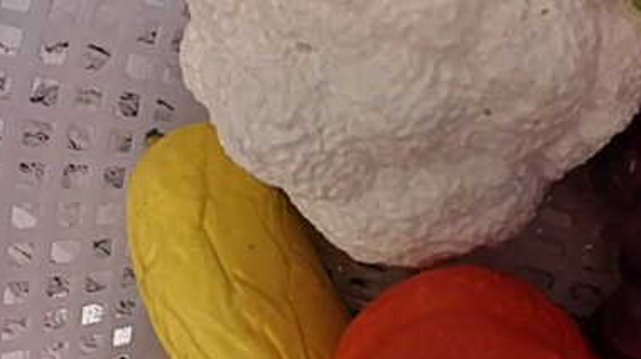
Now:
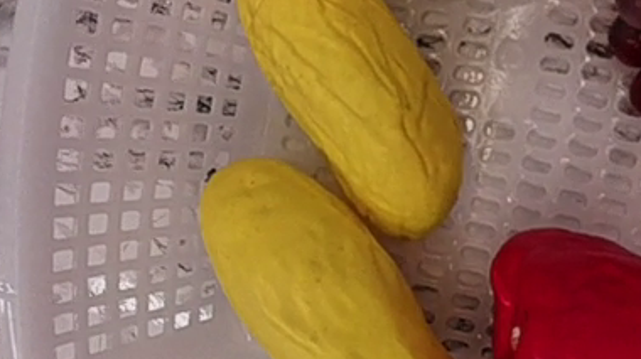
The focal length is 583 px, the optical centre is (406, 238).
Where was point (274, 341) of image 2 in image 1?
out of view
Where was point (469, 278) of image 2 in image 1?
out of view
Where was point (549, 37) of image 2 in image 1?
hidden
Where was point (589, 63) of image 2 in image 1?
hidden
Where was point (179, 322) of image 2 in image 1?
out of view
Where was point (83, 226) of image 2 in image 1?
out of view
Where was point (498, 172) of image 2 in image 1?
out of view
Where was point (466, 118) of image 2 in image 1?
out of view
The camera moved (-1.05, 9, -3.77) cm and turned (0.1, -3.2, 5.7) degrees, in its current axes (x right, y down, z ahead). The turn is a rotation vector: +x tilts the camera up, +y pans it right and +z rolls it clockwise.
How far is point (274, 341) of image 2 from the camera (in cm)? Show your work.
In image 1: out of view, so can't triangulate
Estimated depth ≈ 18.1 cm
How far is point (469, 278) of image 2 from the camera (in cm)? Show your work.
In image 1: out of view, so can't triangulate
Estimated depth ≈ 22.6 cm
